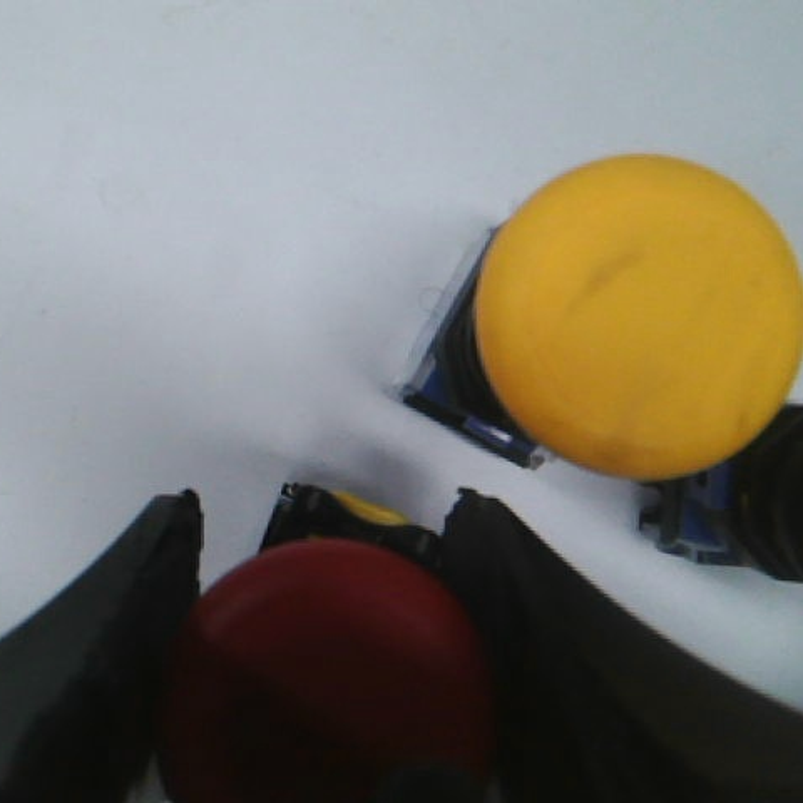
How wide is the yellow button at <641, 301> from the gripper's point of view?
Around 1.5 inches across.
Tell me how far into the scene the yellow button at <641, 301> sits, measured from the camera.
Close to 3.8 inches.
